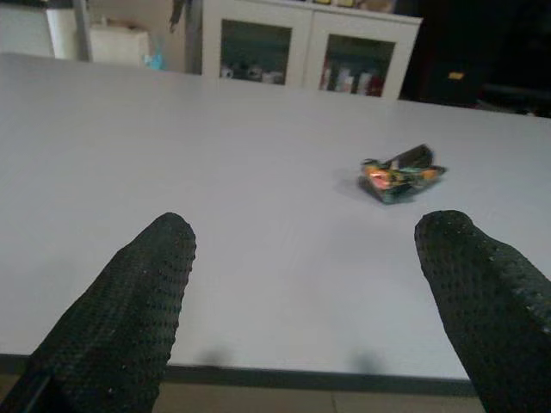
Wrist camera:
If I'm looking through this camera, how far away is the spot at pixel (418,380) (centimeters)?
Around 17.3 centimeters
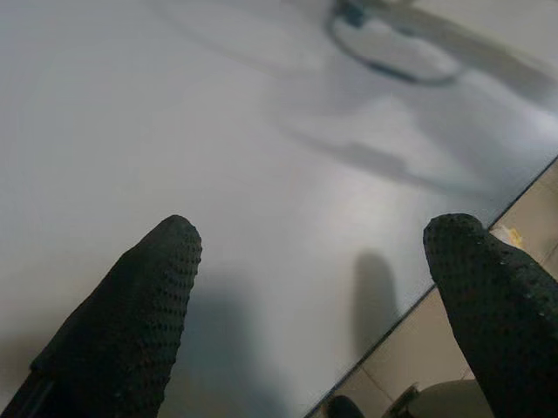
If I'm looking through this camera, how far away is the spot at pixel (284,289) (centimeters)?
Around 11.2 centimeters
